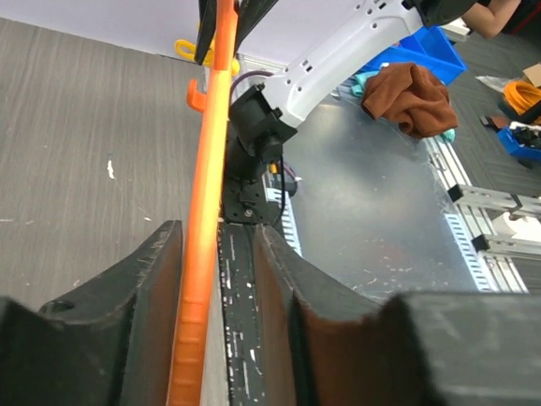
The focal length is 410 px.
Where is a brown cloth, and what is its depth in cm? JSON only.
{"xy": [404, 97], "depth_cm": 83.2}
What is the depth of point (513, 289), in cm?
71.1
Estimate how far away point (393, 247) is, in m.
0.667
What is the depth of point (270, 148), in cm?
53.6
